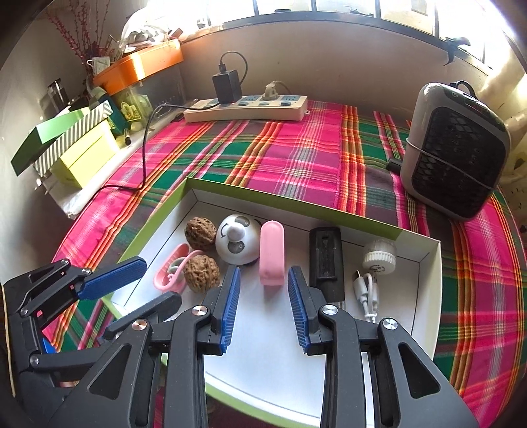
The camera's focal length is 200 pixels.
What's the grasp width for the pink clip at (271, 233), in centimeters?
Around 1.7 centimeters, I'd say.
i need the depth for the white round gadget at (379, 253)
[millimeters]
I'd estimate 125 millimeters.
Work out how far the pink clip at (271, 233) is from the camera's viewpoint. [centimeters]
It's 15.0 centimeters away.
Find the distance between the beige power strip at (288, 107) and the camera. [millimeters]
About 302 millimeters.
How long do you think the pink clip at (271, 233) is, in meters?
It measures roughly 0.048 meters.
